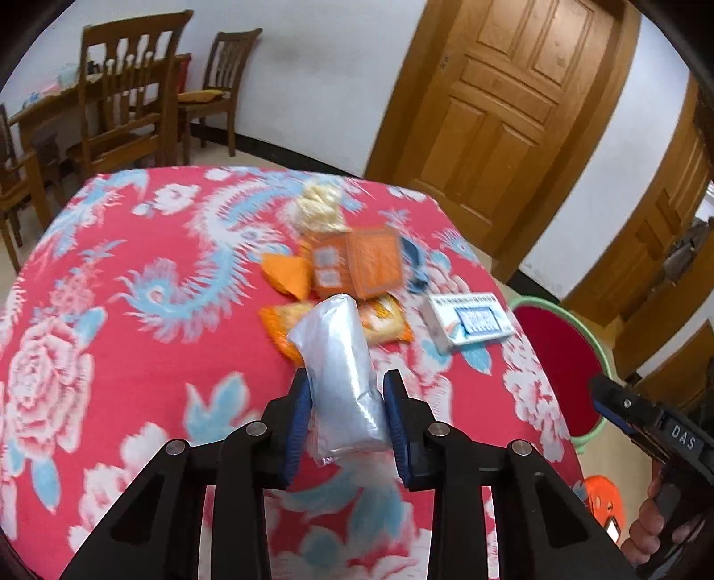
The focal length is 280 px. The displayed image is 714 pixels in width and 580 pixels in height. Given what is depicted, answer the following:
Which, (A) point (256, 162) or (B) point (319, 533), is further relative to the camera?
(A) point (256, 162)

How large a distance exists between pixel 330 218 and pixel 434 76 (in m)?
1.457

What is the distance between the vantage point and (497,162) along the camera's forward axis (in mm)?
1187

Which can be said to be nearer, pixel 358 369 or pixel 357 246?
pixel 358 369

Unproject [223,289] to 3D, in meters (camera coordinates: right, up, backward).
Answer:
(-0.099, 0.013, -0.199)

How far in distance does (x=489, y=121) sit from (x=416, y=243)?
132.6 cm

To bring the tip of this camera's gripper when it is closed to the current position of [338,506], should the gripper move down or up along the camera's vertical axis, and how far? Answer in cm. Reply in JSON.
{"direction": "down", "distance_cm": 7.8}

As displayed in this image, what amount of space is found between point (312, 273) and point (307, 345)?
0.083 metres

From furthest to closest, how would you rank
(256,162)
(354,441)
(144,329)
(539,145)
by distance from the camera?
(256,162), (539,145), (144,329), (354,441)

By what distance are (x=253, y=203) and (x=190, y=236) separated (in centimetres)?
8.8

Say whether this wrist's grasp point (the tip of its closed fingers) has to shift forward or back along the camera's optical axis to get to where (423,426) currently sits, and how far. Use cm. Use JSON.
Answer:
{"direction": "back", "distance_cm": 5.2}

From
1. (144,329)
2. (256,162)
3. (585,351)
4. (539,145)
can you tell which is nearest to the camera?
(144,329)

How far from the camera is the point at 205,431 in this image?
0.131 m

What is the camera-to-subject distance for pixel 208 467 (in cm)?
6.1

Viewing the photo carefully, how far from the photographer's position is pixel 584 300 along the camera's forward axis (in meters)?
1.390

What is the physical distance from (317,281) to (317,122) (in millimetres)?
1510

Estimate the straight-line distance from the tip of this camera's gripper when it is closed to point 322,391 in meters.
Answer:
0.024

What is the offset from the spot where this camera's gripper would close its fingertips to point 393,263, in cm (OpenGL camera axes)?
(3.0, 6.4, -5.9)

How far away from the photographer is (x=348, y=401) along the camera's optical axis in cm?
10.3

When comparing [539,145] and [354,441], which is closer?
[354,441]

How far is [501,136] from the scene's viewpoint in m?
1.086

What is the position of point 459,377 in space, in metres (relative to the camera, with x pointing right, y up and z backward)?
(0.088, -0.058, -0.206)

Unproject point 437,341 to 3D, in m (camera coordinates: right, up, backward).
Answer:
(0.071, -0.030, -0.216)

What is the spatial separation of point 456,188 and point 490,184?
0.668 ft

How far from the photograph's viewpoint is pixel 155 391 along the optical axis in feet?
0.439

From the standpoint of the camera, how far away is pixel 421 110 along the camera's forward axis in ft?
3.928

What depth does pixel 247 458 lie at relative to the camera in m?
0.061
